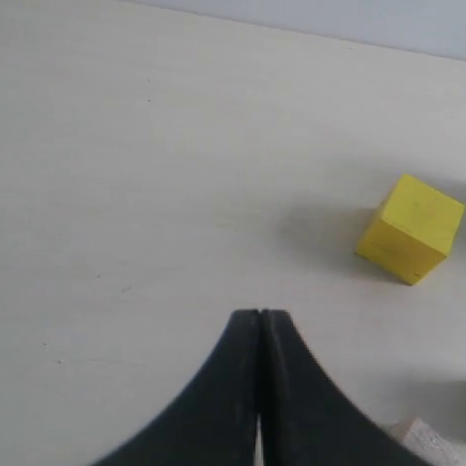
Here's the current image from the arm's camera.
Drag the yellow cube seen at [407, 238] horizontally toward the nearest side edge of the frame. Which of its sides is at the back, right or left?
Left.
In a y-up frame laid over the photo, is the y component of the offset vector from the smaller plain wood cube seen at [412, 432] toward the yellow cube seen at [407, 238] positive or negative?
Positive.
